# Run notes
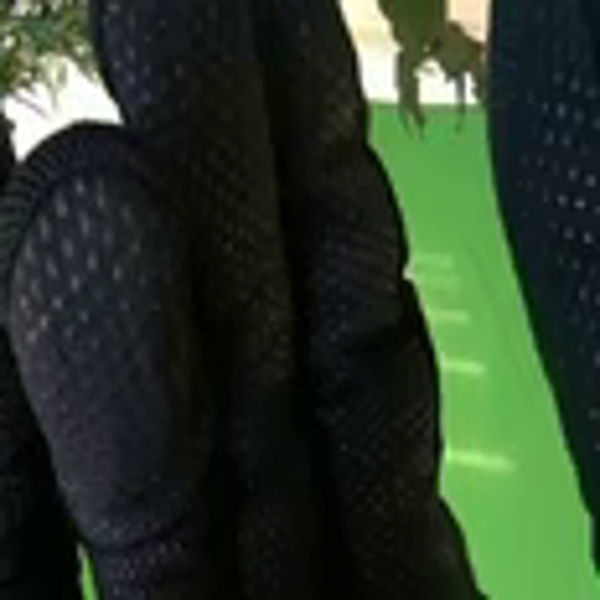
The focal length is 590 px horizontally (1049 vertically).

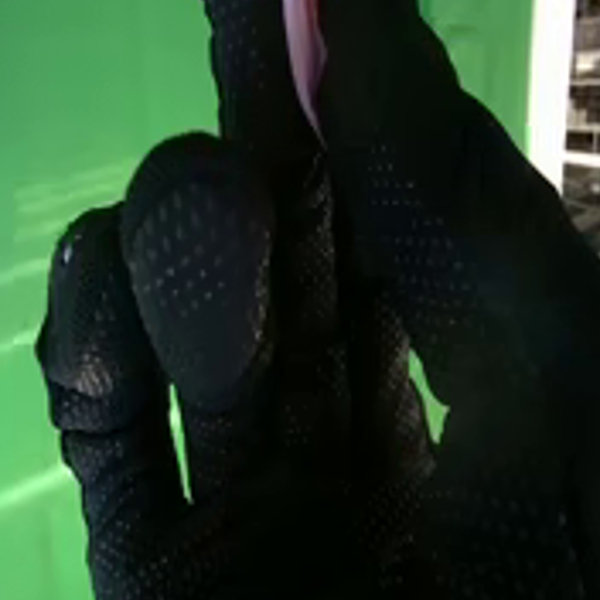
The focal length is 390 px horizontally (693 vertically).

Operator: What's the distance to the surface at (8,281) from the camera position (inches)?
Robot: Roughly 22.8 in.
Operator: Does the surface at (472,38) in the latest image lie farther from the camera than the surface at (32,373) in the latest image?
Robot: yep
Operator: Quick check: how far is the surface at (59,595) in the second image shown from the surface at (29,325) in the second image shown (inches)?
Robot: Around 11.1 in, point to point.
